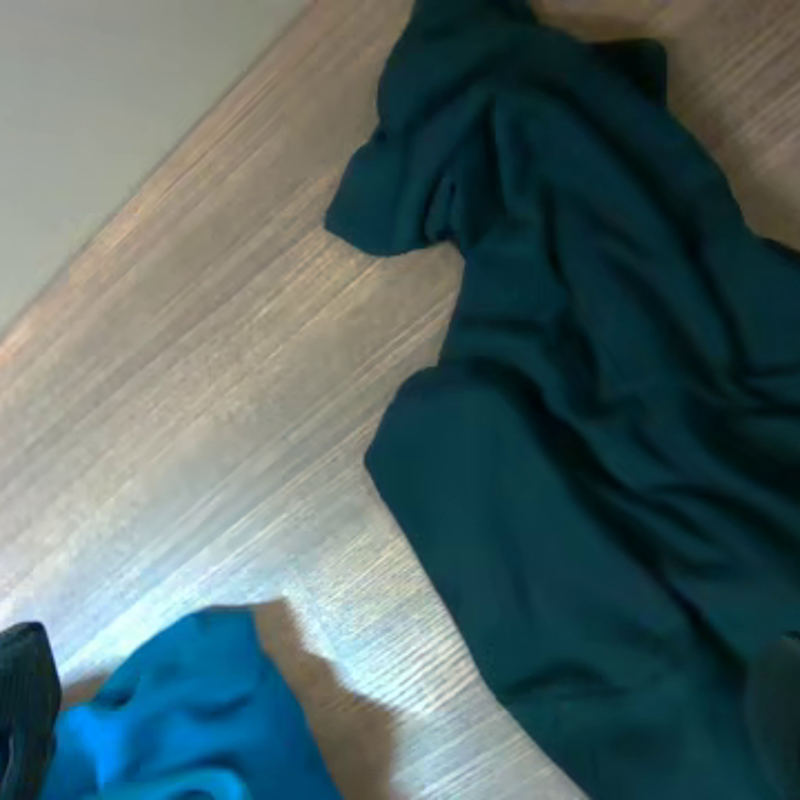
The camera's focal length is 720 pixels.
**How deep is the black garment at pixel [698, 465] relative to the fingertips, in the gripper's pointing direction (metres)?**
0.185 m.

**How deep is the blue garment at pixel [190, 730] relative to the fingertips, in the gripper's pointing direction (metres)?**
0.185 m.

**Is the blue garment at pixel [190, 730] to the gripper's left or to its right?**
Left.

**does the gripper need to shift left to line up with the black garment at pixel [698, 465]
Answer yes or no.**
No.

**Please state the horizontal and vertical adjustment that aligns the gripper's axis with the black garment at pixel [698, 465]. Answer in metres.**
Right by 0.114 m / down by 0.076 m.

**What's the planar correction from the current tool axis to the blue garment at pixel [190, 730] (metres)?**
Left by 0.115 m / down by 0.229 m.

